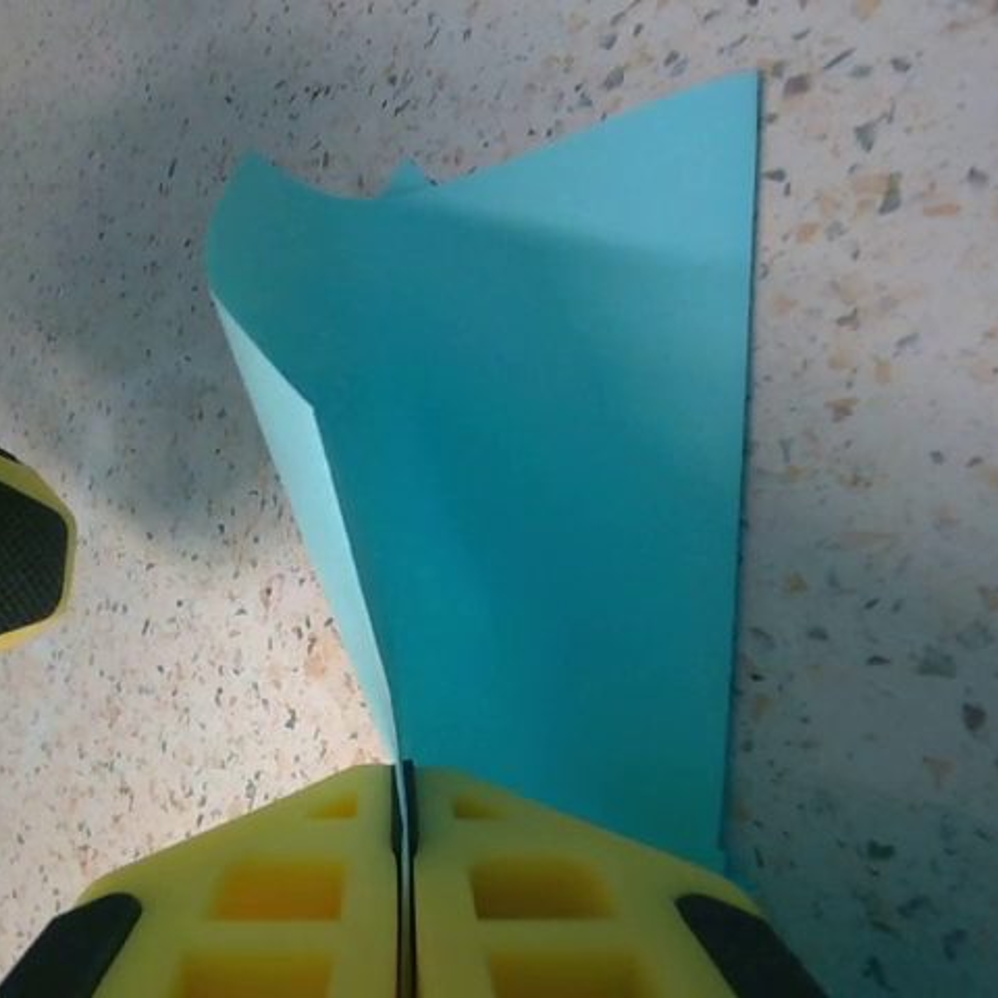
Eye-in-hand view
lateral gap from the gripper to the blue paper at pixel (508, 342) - right 1.6 cm
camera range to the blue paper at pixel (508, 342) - 12.6 cm
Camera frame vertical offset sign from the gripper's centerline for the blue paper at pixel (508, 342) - up
